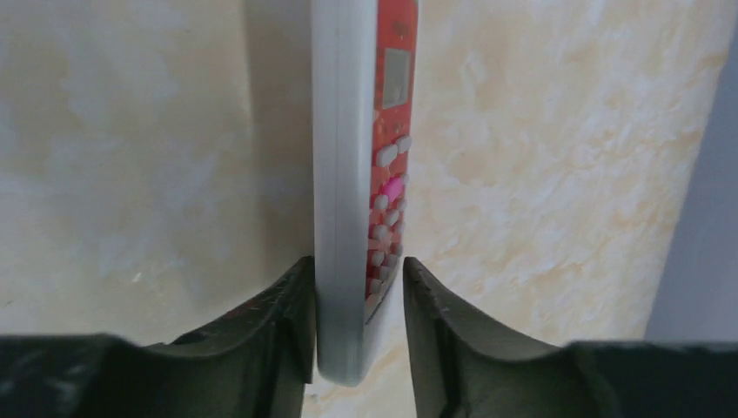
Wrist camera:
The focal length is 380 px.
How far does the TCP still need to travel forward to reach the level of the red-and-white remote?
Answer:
0.3 inches
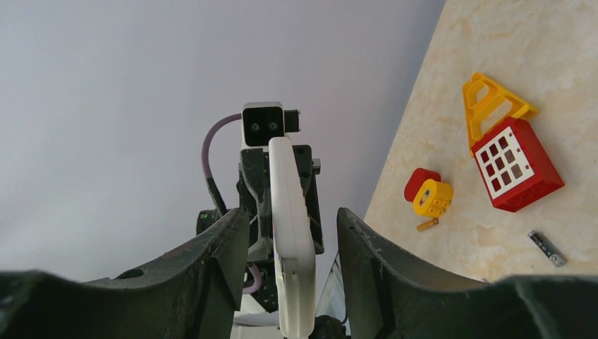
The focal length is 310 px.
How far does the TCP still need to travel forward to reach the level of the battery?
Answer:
2.1 inches
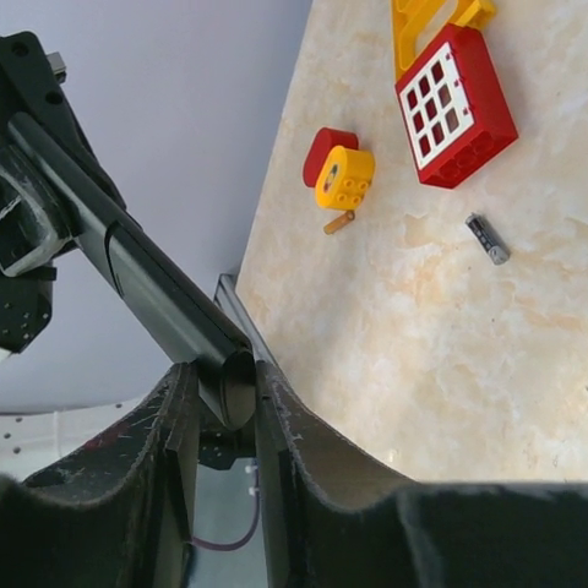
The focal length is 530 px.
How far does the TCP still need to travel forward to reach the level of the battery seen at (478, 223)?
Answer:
7.8 inches
